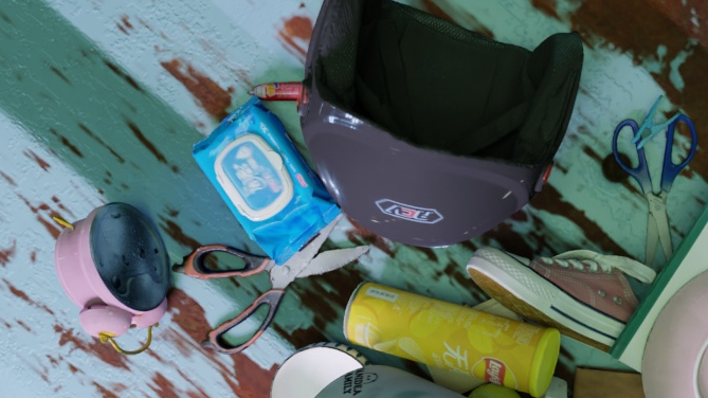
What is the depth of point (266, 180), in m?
0.969
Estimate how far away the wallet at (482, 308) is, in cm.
103.5
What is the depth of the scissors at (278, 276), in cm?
104.5
